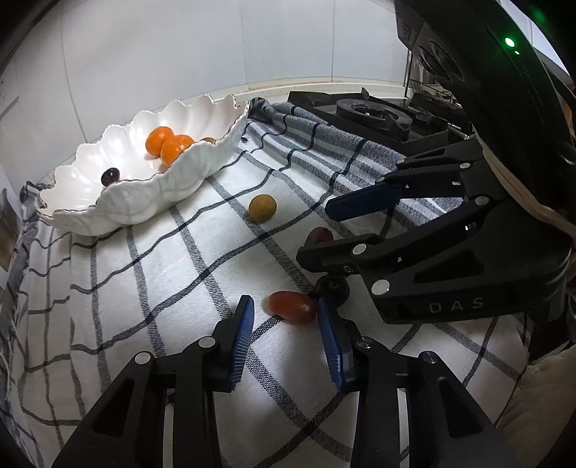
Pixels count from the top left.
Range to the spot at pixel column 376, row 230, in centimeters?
17.6
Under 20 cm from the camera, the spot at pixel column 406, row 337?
Yep
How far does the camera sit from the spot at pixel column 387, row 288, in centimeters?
6.9
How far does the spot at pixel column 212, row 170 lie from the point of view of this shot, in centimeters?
19.5
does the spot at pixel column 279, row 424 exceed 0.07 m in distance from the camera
Yep
